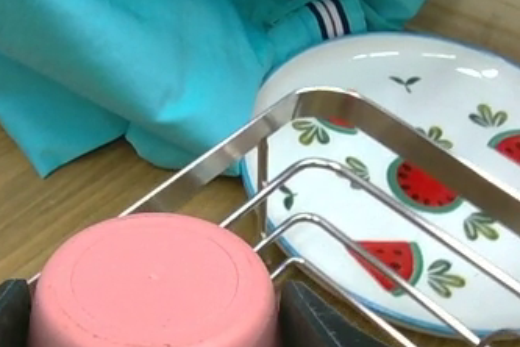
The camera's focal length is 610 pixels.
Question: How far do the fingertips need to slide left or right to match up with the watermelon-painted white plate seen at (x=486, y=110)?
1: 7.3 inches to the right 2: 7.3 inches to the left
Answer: 1: 7.3 inches to the right

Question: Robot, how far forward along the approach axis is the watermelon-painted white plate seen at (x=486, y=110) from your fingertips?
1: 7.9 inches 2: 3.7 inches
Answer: 1: 7.9 inches

